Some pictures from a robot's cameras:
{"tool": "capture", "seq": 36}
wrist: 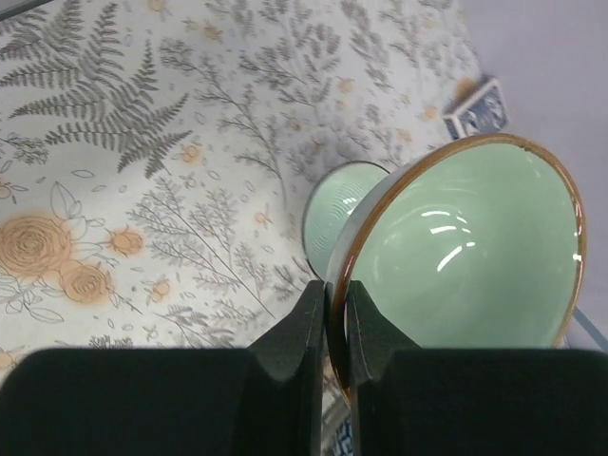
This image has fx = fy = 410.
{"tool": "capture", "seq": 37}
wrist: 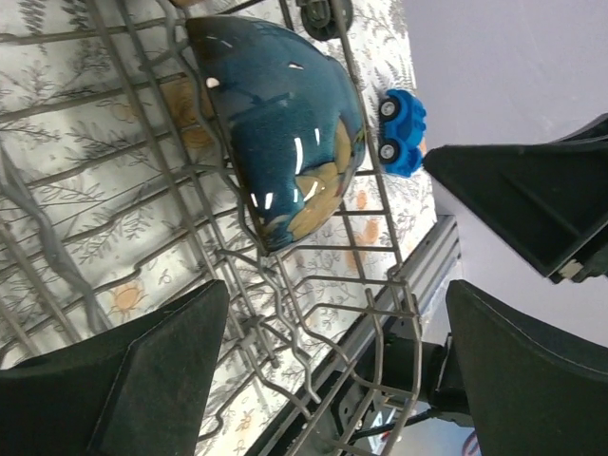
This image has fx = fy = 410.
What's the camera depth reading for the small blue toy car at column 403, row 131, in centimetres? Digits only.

44.9

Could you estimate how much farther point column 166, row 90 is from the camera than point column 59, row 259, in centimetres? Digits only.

4.5

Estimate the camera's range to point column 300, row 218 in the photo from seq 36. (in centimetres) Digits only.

38.3

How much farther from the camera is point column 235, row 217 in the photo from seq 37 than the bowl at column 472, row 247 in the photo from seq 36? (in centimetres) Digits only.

11.5

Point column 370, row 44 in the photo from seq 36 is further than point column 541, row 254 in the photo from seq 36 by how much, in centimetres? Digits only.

23.0

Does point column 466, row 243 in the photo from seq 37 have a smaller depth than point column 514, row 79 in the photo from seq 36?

no

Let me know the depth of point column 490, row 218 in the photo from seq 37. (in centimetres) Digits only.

18.3

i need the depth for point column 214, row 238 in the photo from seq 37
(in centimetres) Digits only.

27.9

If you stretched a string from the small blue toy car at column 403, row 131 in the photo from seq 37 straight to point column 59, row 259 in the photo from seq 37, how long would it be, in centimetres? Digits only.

35.5

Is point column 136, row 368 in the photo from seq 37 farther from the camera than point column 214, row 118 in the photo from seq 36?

no

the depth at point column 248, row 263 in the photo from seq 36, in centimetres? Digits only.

36.3

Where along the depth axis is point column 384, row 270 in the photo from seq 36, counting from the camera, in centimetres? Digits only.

16.8

